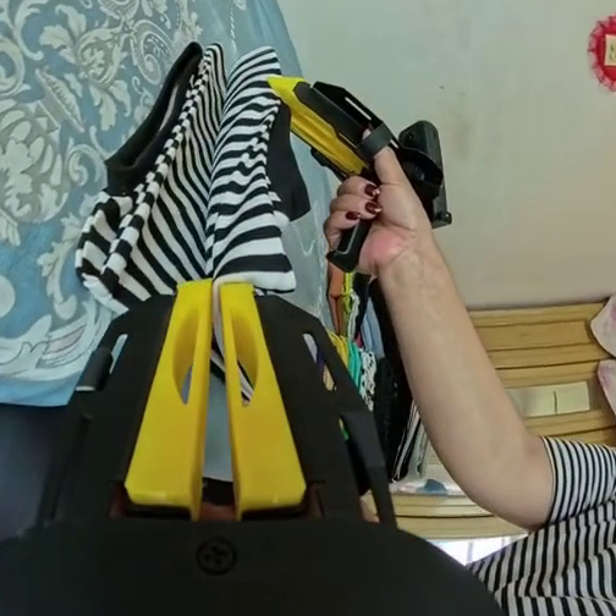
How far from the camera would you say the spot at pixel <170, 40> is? 26.4cm
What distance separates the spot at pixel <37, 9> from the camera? 11.1cm
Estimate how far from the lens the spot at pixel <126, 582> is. 3.9cm
